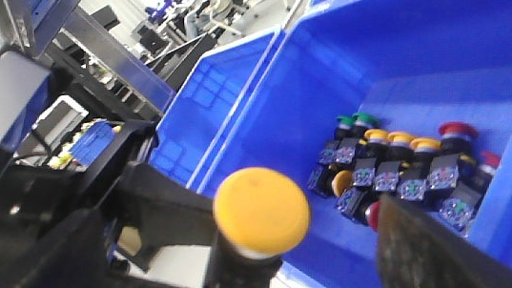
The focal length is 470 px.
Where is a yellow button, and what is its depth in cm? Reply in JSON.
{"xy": [262, 210], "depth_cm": 18.2}
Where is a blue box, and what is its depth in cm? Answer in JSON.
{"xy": [207, 103], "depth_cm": 111.5}
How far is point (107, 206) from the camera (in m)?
0.23
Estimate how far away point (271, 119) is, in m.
0.66
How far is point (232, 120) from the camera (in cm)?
69.3
